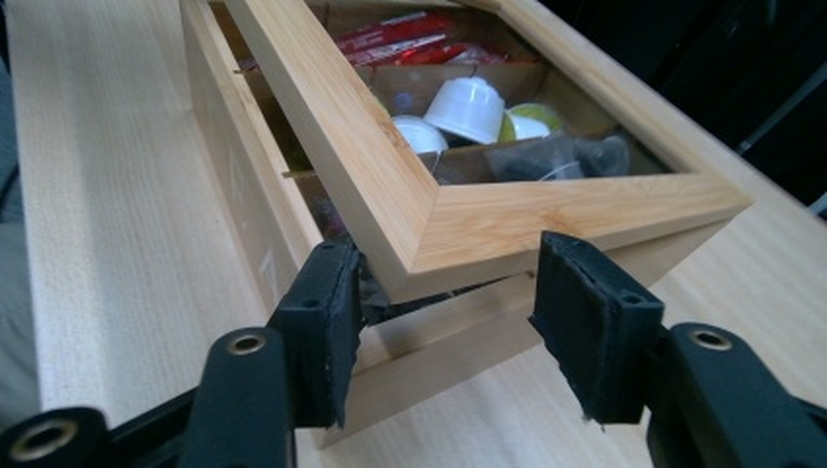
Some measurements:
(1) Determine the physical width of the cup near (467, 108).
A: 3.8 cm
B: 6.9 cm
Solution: A: 3.8 cm
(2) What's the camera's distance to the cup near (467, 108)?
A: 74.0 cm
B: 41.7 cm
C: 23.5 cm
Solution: C: 23.5 cm
